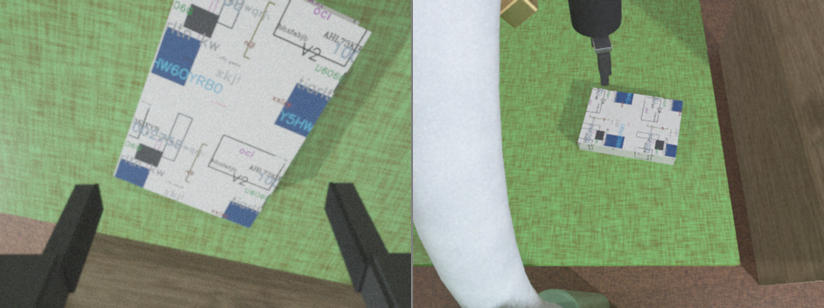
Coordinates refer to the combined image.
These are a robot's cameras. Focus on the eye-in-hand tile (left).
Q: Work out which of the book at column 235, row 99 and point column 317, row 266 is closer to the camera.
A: book at column 235, row 99
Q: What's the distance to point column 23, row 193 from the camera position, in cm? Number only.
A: 38.6
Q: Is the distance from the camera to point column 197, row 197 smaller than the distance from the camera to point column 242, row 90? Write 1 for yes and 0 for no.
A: 0
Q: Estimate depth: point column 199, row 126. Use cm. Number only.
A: 29.8
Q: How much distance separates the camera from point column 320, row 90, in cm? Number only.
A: 27.5
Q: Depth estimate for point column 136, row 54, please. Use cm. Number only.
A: 30.7
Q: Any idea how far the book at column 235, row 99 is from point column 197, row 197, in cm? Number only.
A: 9.1
